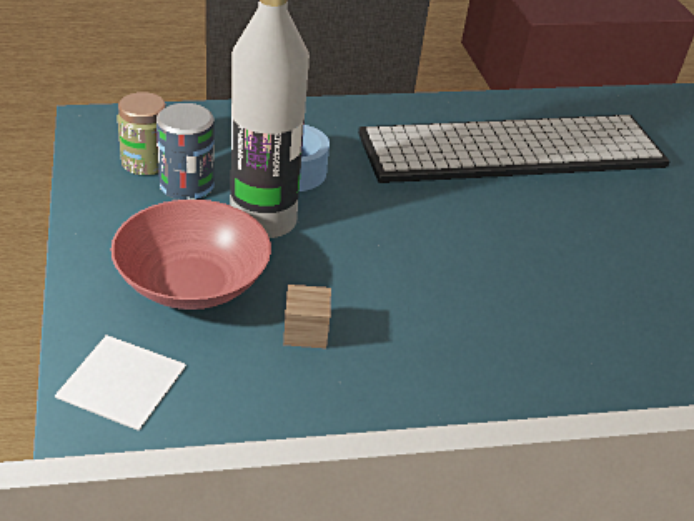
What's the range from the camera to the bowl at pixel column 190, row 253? 109.5 centimeters
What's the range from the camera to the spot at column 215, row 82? 260.0 centimeters
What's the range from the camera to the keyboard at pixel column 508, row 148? 133.0 centimeters
